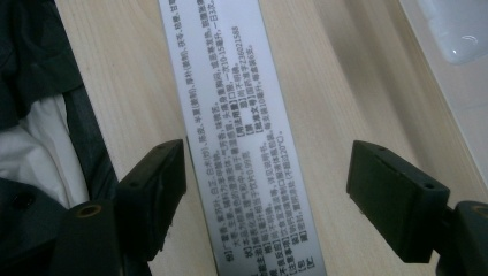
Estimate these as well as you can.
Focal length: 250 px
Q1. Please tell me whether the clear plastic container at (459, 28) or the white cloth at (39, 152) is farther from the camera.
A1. white cloth

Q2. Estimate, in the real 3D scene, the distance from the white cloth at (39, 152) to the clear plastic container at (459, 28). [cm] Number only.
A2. 30.9

